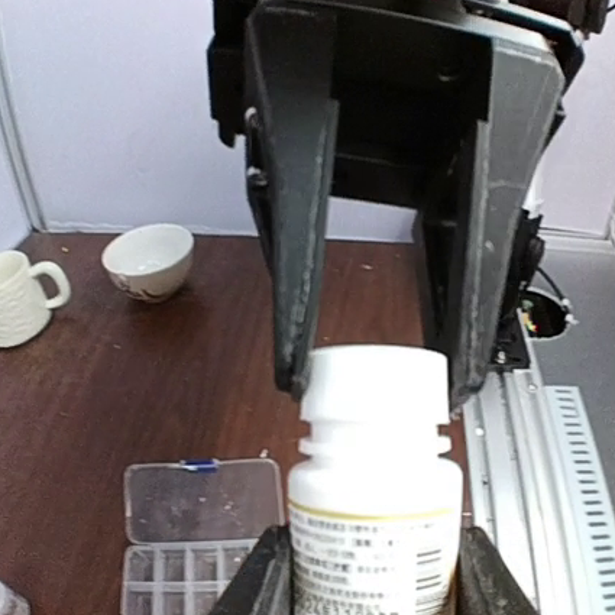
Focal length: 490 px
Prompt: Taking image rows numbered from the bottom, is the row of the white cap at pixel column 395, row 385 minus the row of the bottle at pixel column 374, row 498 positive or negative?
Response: positive

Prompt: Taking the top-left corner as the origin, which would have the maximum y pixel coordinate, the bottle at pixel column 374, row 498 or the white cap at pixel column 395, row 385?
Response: the bottle

